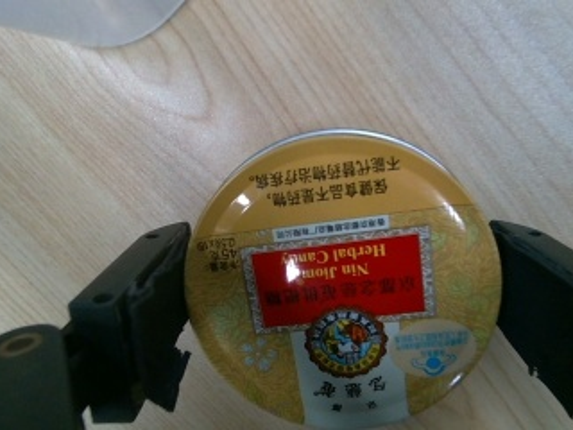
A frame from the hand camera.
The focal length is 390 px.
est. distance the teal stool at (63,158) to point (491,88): not visible
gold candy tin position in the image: (341,285)
